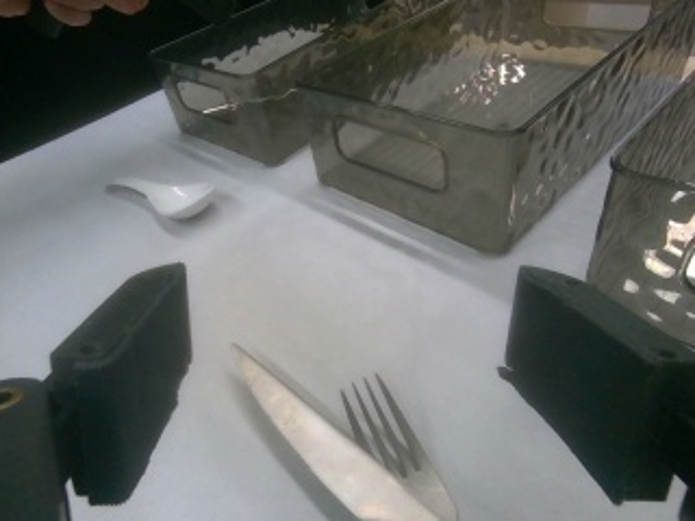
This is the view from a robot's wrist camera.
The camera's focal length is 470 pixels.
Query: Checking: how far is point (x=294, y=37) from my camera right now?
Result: I'd estimate 52.2 cm.
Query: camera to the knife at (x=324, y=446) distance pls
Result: 18.4 cm or so.
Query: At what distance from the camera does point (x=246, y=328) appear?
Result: Close to 25.2 cm.
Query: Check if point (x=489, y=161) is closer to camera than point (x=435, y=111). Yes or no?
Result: Yes.
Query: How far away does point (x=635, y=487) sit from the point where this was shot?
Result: I'd estimate 7.8 cm.
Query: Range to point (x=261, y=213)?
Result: Depth: 33.1 cm.
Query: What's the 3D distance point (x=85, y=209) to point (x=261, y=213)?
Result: Approximately 15.9 cm.
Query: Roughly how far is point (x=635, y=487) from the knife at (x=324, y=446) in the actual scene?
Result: Close to 12.5 cm.
